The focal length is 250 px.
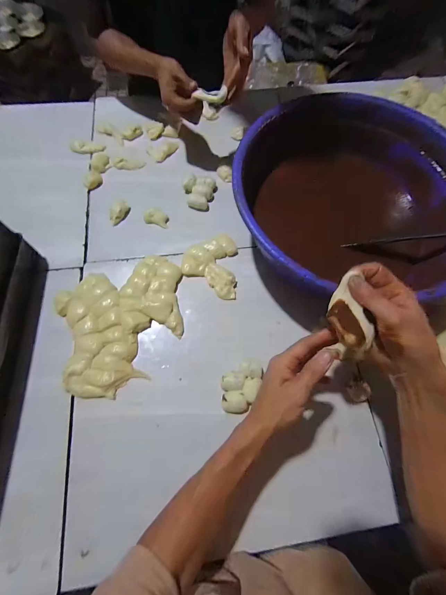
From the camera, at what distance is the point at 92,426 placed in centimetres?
39.3

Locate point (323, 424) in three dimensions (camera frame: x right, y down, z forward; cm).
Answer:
(16.8, 21.3, 41.2)

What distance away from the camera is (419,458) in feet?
0.891

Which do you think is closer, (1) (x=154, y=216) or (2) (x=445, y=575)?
(2) (x=445, y=575)

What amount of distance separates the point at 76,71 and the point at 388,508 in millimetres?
2561

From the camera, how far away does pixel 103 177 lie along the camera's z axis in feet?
1.904

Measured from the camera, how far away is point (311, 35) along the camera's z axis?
5.570ft

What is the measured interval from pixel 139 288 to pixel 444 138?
62.1 cm

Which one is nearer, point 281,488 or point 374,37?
point 281,488

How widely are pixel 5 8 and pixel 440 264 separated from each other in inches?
96.62

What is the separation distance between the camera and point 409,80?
0.683 m

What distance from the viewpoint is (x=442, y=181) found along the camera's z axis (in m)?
0.462

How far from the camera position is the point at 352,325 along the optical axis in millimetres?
273

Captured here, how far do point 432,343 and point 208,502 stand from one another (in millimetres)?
289

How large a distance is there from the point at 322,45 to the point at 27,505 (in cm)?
256.4

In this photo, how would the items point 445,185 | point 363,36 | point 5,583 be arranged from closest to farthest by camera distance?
point 5,583 < point 445,185 < point 363,36

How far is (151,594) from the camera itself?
0.757ft

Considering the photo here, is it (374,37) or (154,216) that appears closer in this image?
(154,216)

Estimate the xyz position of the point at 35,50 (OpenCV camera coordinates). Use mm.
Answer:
(-1031, -1356, 1352)

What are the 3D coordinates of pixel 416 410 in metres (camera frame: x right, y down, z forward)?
(0.213, 0.124, 0.271)

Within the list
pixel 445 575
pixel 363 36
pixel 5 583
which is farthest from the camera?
pixel 363 36

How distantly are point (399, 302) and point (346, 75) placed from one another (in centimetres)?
226.8

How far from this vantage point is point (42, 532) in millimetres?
380
